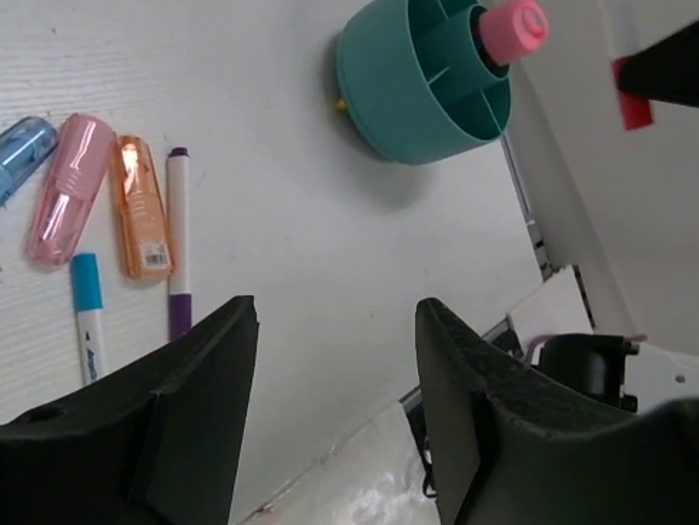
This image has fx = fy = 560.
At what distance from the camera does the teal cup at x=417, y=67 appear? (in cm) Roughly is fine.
40 cm.

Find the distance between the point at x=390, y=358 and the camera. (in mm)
463 mm.

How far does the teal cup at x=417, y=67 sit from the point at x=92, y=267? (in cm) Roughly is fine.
25 cm.

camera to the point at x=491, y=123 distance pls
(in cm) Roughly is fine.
47 cm.

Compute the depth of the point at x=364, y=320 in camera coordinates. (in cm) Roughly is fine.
45 cm.

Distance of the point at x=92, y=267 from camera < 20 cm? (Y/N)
N.

